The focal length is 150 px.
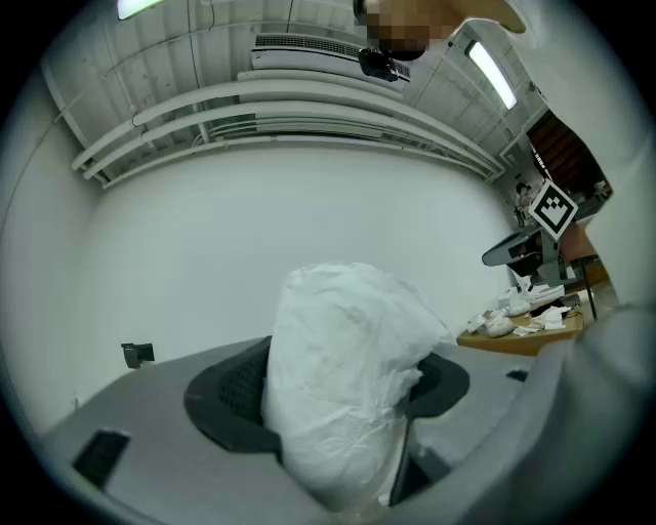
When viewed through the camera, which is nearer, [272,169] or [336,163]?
[272,169]

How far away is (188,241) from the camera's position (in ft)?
2.40

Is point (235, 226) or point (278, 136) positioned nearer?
point (235, 226)

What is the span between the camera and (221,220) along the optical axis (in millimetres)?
817

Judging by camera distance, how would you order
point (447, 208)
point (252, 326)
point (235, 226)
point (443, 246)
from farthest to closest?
point (447, 208), point (443, 246), point (235, 226), point (252, 326)

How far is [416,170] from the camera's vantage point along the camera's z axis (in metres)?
1.43

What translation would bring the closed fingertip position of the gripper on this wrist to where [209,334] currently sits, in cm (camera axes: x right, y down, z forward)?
(-60.7, 31.7, 50.1)

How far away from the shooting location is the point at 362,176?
1.18 metres

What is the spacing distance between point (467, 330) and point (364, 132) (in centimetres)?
201.6

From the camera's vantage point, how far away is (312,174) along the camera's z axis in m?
1.08

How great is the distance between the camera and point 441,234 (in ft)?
3.79

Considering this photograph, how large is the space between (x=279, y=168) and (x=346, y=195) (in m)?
0.56

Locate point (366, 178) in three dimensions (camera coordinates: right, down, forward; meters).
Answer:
(0.303, -0.682, 1.183)

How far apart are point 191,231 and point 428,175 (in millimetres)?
2249

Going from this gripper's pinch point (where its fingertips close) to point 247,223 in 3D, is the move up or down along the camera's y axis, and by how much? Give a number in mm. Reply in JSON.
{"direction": "up", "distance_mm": 278}

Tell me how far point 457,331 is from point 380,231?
94.1 cm

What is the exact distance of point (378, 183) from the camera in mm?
1197

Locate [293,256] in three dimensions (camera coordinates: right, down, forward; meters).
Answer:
(-0.200, -0.020, 0.834)

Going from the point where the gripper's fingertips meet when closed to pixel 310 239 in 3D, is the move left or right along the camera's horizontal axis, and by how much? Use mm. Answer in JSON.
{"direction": "left", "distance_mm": 125}

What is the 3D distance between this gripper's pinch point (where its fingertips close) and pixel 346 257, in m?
0.80

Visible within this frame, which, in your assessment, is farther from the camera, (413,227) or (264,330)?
(413,227)

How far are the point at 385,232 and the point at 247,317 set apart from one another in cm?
98.5

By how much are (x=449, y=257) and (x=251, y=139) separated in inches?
74.98

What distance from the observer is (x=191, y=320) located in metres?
0.61

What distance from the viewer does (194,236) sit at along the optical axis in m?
0.75

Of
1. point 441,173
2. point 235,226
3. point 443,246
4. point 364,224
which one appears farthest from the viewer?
point 441,173

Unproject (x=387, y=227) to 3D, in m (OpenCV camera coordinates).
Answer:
(0.410, -0.237, 1.043)
